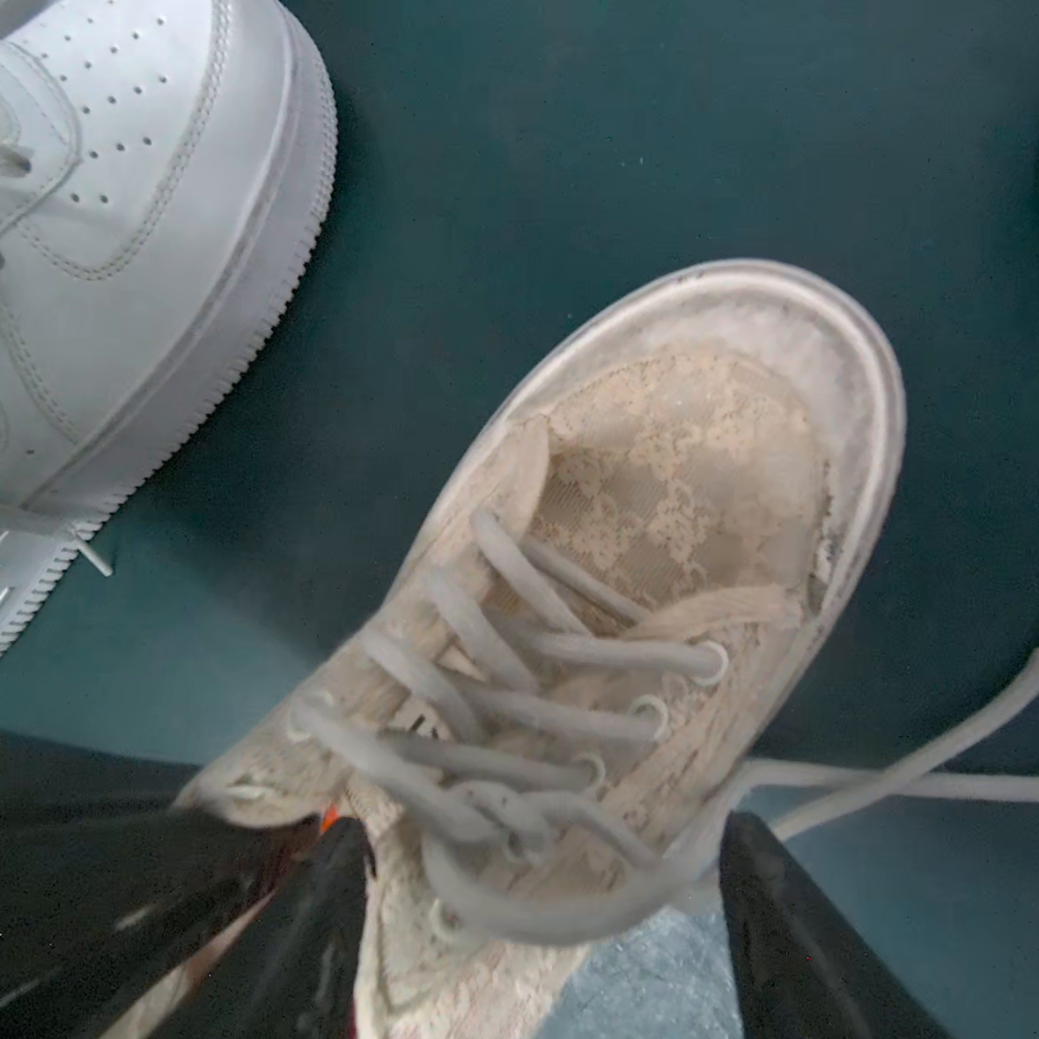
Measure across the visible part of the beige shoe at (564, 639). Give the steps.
Real size ≈ 7.9 cm
Endpoints: (424, 524), (728, 775)
Size in pixels = sqrt((728 - 424)^2 + (775 - 524)^2) = 394 px
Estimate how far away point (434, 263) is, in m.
0.204
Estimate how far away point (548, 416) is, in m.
0.146
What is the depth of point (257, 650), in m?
0.206
